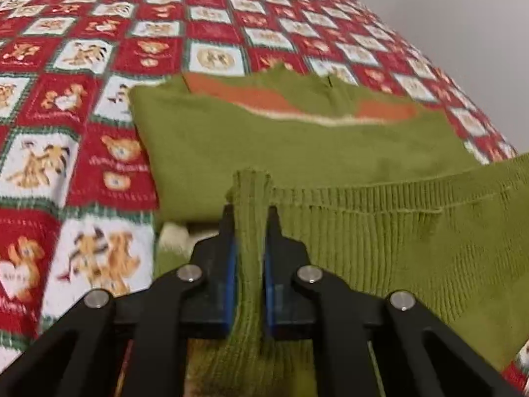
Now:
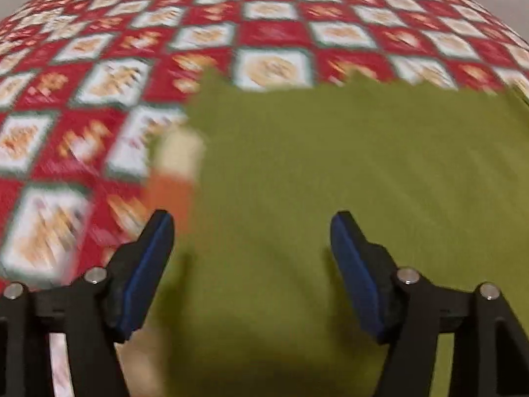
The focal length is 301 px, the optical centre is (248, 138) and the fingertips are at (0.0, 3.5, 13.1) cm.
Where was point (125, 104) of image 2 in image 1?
[97, 73]
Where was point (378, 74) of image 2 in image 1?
[297, 69]
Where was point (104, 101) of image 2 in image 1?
[78, 69]
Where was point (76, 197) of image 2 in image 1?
[64, 138]
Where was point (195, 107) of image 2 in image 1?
[158, 78]
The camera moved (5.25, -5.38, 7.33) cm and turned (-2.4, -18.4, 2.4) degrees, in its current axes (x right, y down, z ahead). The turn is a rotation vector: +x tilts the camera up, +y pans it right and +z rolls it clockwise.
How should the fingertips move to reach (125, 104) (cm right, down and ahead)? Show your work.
In image 1: (97, 73)
Lens distortion: too large to triangulate
Depth ≈ 28.8 cm
Right of the camera ≈ -12.6 cm
Down from the camera ≈ -3.5 cm
From the fingertips = (right, down, depth) - fingertips = (-12.6, -3.5, 28.8) - (0.0, 3.5, 13.1) = (-12.6, -7.0, 15.7) cm
Is that point where the fingertips would close? no
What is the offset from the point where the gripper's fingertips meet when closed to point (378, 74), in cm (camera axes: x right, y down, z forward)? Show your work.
In image 1: (297, 69)
Lens distortion: too large to triangulate
Depth ≈ 30.5 cm
Right of the camera ≈ 14.4 cm
Down from the camera ≈ -7.1 cm
From the fingertips = (right, down, depth) - fingertips = (14.4, -7.1, 30.5) - (0.0, 3.5, 13.1) = (14.4, -10.6, 17.4) cm
Is that point where the fingertips would close? no
